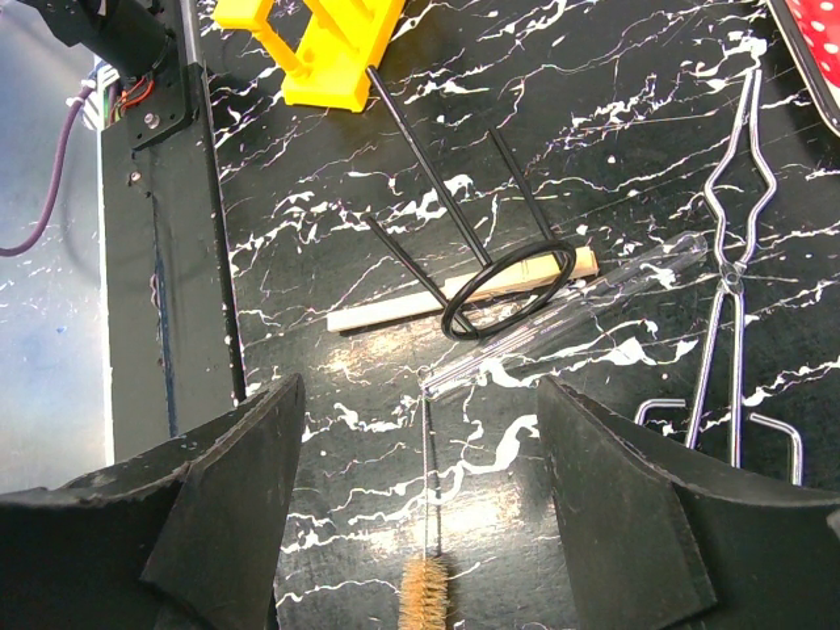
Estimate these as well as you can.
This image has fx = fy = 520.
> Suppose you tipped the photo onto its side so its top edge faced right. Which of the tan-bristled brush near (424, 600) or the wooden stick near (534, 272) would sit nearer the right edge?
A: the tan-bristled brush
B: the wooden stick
B: the wooden stick
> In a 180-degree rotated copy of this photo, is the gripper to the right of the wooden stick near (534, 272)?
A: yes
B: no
A: yes
